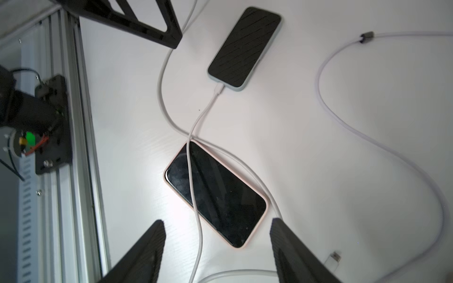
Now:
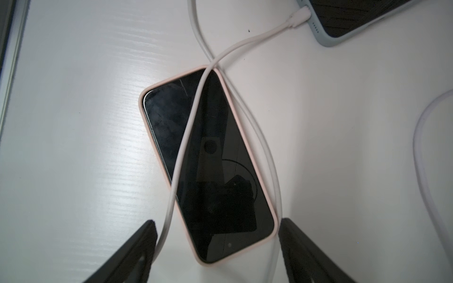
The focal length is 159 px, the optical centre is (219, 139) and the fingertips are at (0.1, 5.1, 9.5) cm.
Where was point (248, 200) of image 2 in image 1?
[242, 196]
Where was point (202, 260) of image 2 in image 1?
[236, 247]
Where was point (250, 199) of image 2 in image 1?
[244, 195]
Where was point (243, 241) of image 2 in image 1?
[253, 221]
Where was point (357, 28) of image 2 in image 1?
[248, 73]
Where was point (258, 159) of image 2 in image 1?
[238, 171]
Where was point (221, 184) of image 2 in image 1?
[224, 196]
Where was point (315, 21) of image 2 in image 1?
[227, 85]
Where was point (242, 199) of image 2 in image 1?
[240, 198]
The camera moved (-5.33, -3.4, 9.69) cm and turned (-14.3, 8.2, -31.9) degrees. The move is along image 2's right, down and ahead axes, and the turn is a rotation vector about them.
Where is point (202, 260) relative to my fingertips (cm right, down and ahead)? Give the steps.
Match in image 1: (236, 247)
Lens distortion: small
Corrected for the turn = (236, 247) rotated by (14.3, -8.2, 31.9) degrees = (170, 187)
Shift in y = 187 - 260 = -73 px
Pixels from centre = 187 - 139 = 48 px
Depth = (focal length * move down - pixels from centre * move ahead) / shift = (159 * (-3.4) - 48 * 9.69) / (-73) = (-540.6 - 465.12) / (-73) = -1005.72 / (-73) = 13.8 cm
Right of the camera ~ -1.5 cm
Down from the camera ~ 9.9 cm
From the fingertips = (right, down, depth) - fingertips = (-1.5, 9.9, 13.8) - (0.1, 5.1, 9.5) = (-1.6, 4.8, 4.3) cm
Would the fingertips close on that exact spot? no
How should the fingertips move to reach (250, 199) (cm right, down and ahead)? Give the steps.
Match in image 1: (244, 195)
Lens distortion: small
Corrected for the turn = (244, 195) rotated by (14.3, -8.2, 31.9) degrees = (200, 153)
Shift in x = 200 - 250 = -50 px
Pixels from centre = 200 - 219 = -19 px
Depth = (focal length * move right - pixels from centre * move ahead) / shift = (159 * (-5.33) - (-19) * 9.69) / (-50) = (-847.47 - (-184.11)) / (-50) = -663.36 / (-50) = 13.3 cm
Right of the camera ~ 2.5 cm
Down from the camera ~ 4.7 cm
From the fingertips = (right, down, depth) - fingertips = (2.5, 4.7, 13.3) - (0.1, 5.1, 9.5) = (2.4, -0.4, 3.8) cm
Would the fingertips close on that exact spot? no
